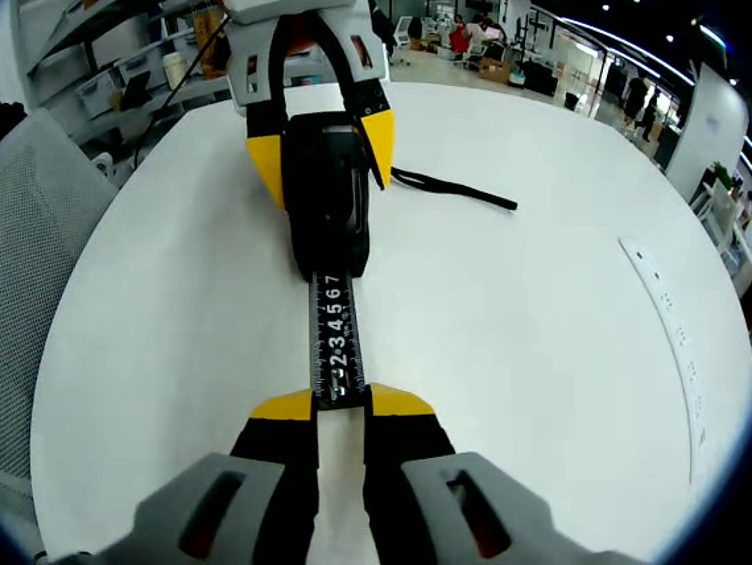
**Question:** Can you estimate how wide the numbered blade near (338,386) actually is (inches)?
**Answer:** Around 0.9 in.

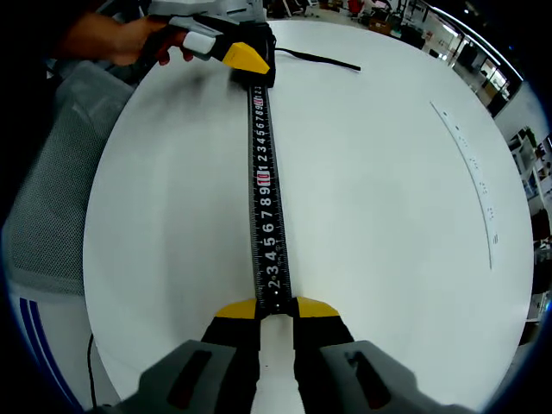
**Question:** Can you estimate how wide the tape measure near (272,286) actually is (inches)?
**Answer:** Around 0.9 in.

